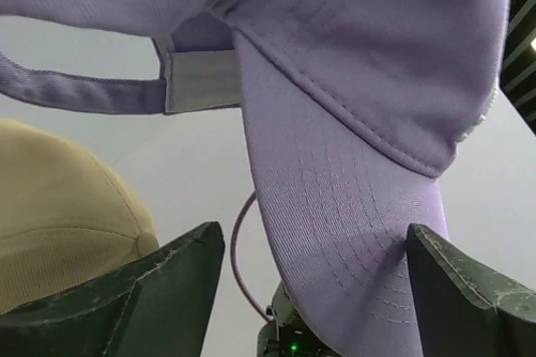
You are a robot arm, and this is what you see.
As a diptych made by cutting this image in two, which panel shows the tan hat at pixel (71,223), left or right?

Left.

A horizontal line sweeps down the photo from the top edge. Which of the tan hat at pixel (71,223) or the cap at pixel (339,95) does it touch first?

The cap.

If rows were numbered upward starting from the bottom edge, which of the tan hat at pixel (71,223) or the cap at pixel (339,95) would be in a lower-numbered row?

The tan hat.

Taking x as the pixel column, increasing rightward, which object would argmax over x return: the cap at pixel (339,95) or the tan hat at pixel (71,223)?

The cap.

